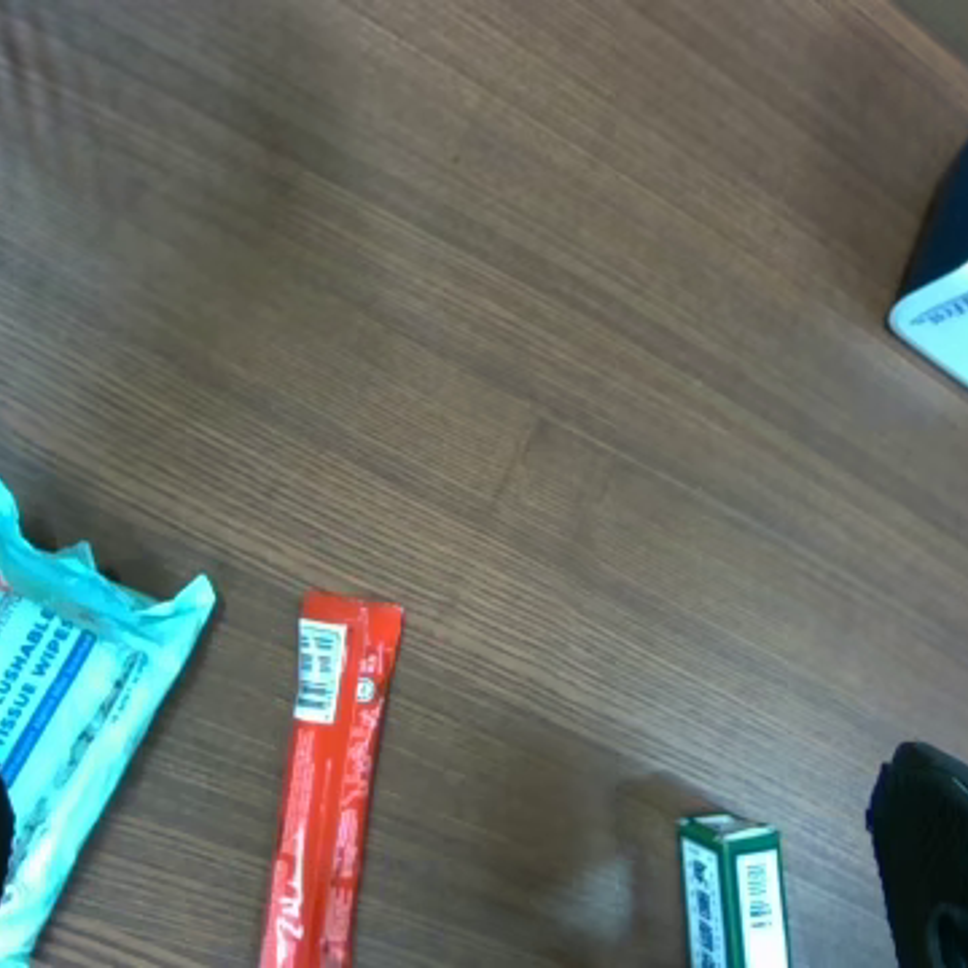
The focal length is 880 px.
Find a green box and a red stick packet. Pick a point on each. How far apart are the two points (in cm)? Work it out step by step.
Green box: pixel (732, 861), depth ≈ 30.8 cm
Red stick packet: pixel (350, 630), depth ≈ 29.6 cm
Gap in the image plane ≈ 15.9 cm
Depth gap = 30.8 - 29.6 = 1.2 cm
Total distance = √(gap in the image plane² + depth gap²) = √(15.9² + 1.2²) = 15.9 cm
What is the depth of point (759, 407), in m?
0.373
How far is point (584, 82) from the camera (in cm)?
36.1
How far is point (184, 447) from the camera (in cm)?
29.2
